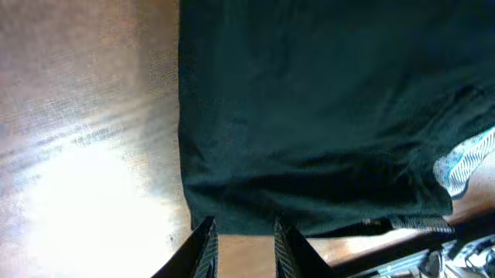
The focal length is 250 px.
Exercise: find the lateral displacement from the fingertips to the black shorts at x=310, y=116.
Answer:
4.2 centimetres to the right
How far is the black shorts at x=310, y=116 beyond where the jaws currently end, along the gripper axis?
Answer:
~8.8 centimetres
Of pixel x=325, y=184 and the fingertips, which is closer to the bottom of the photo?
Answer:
the fingertips
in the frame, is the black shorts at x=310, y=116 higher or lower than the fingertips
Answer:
higher
